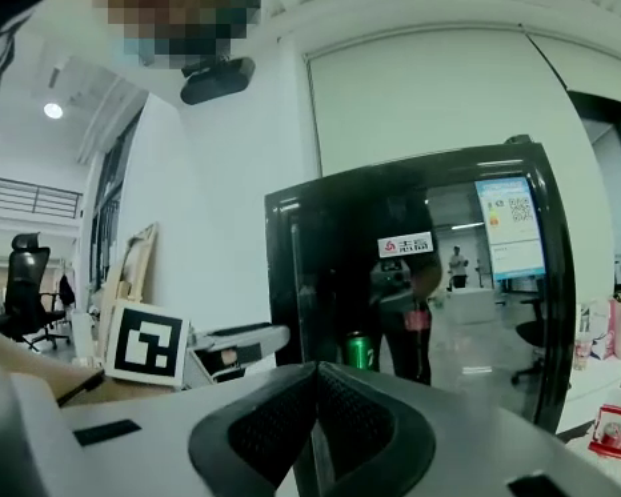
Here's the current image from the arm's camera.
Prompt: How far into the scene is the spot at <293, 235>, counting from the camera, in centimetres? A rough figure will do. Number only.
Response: 27

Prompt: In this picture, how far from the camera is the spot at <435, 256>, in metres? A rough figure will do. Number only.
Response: 0.20

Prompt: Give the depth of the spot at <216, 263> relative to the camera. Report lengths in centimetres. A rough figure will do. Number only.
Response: 114

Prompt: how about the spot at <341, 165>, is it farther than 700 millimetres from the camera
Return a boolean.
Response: true

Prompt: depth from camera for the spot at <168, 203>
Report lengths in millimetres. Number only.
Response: 1433

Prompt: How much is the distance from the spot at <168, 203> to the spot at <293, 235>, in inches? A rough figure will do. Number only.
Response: 65

